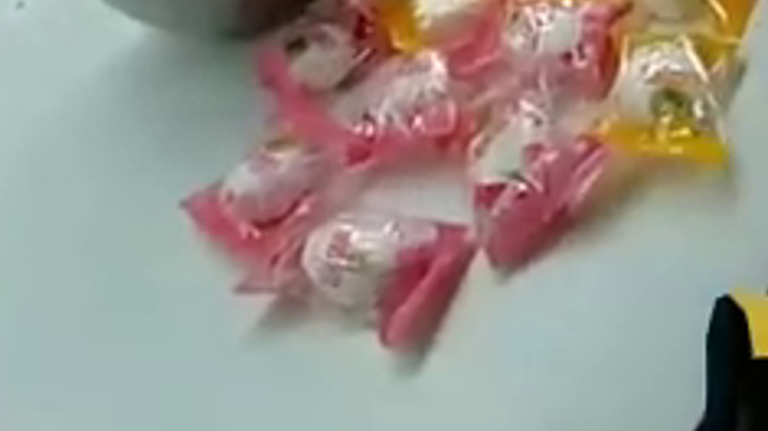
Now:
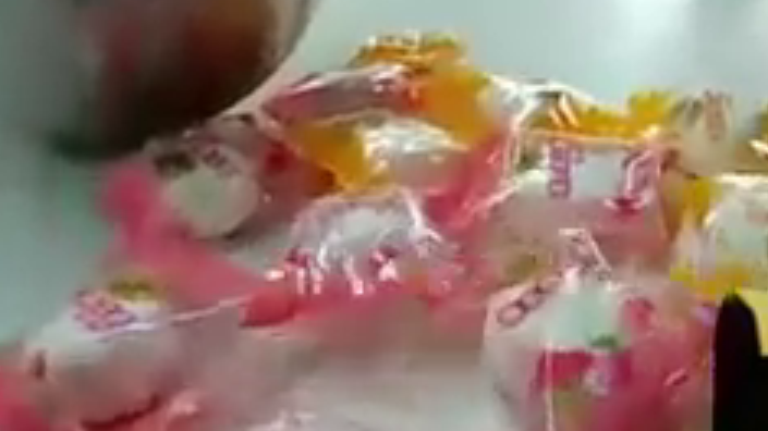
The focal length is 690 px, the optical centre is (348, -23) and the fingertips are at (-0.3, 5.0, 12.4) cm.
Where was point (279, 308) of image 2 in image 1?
[358, 152]
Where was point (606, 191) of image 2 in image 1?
[563, 45]
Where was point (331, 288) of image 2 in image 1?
[386, 136]
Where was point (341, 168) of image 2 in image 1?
[401, 33]
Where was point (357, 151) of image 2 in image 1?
[411, 18]
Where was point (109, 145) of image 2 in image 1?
[255, 30]
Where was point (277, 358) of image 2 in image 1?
[356, 175]
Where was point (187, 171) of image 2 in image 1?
[305, 50]
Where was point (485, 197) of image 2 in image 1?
[489, 53]
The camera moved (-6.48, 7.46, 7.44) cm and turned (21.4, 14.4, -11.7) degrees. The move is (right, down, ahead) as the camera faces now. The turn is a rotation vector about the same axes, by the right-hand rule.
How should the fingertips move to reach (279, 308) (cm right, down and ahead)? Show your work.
Match in image 1: (358, 152)
Lens distortion: large, but it mostly cancels out here
Without the rotation = (358, 152) rotated by (-21.4, -14.4, 11.7) degrees = (89, 463)
Disparity in x = 89 - 279 = -190 px
Pixels from centre = 89 - 348 = -259 px
Depth = (focal length * move right - pixels from centre * move ahead) / disparity = (690 * (-6.48) - (-259) * 7.44) / (-190) = (-4471.2 - (-1926.96)) / (-190) = -2544.24 / (-190) = 13.4 cm
Right of the camera: about -1.5 cm
Down from the camera: about 7.0 cm
From the fingertips = (right, down, depth) - fingertips = (-1.5, 7.0, 13.4) - (-0.3, 5.0, 12.4) = (-1.2, 2.0, 1.0) cm
Between the fingers? no
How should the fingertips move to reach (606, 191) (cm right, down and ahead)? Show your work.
Match in image 1: (563, 45)
Lens distortion: large, but it mostly cancels out here
Without the rotation = (563, 45) rotated by (-21.4, -14.4, 11.7) degrees = (350, 348)
Disparity in x = 350 - 606 = -256 px
Pixels from centre = 350 - 348 = 2 px
Depth = (focal length * move right - pixels from centre * move ahead) / disparity = (690 * (-6.48) - 2 * 7.44) / (-256) = (-4471.2 - 14.88) / (-256) = -4486.08 / (-256) = 17.5 cm
Right of the camera: about 7.1 cm
Down from the camera: about 5.9 cm
From the fingertips = (right, down, depth) - fingertips = (7.1, 5.9, 17.5) - (-0.3, 5.0, 12.4) = (7.4, 0.9, 5.1) cm
Between the fingers? no
